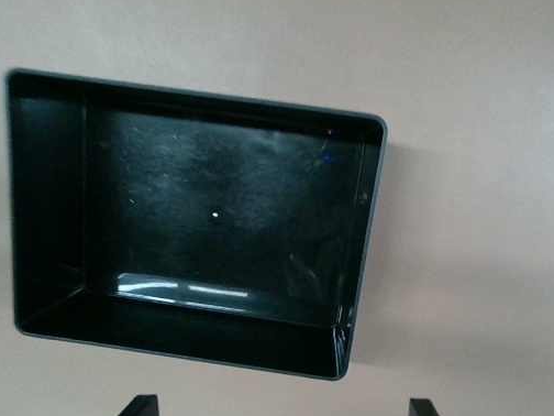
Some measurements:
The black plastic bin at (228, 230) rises 8.9 cm from the table.
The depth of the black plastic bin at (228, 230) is 47.3 cm.
